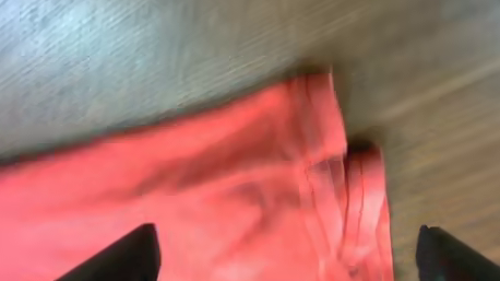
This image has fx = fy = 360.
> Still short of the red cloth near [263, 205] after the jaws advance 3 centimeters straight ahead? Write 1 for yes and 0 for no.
1
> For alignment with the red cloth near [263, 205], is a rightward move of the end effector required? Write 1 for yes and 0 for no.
0
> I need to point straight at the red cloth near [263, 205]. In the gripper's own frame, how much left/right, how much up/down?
left 1.6 centimeters; down 4.0 centimeters
